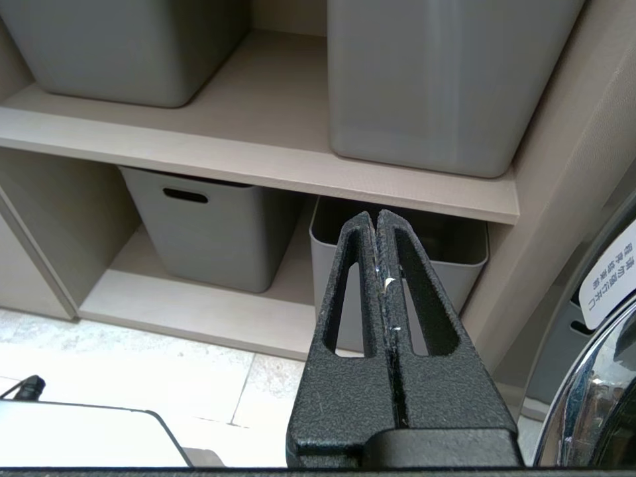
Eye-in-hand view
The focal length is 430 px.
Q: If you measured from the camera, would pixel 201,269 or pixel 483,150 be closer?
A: pixel 483,150
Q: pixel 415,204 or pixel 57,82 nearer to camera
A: pixel 415,204
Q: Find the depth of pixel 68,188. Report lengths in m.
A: 0.772
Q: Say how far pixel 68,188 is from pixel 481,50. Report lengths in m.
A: 0.708
